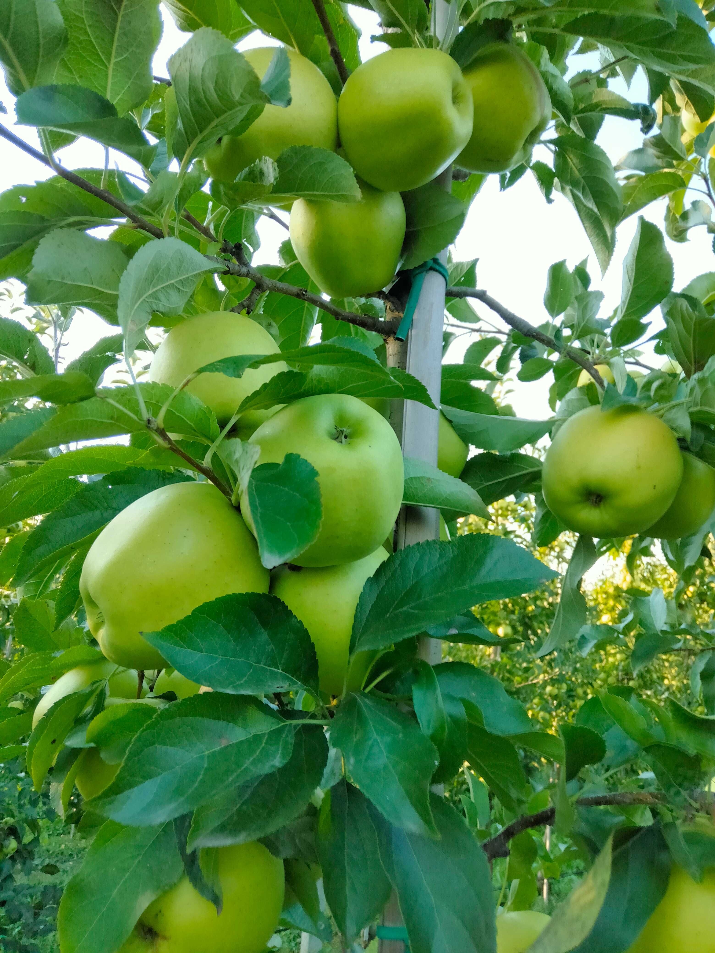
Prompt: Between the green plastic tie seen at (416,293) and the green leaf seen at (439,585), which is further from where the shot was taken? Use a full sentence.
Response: Of the green leaf seen at (439,585) and the green plastic tie seen at (416,293), the one farther from the camera is the green plastic tie.

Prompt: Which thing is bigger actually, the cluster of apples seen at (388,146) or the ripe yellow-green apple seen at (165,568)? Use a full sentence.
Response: For the cluster of apples seen at (388,146) versus the ripe yellow-green apple seen at (165,568), the larger object is the cluster of apples.

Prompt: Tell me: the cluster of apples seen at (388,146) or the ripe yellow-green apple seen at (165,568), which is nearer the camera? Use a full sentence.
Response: Of the two, the cluster of apples seen at (388,146) and the ripe yellow-green apple seen at (165,568), the one nearest the camera is the ripe yellow-green apple.

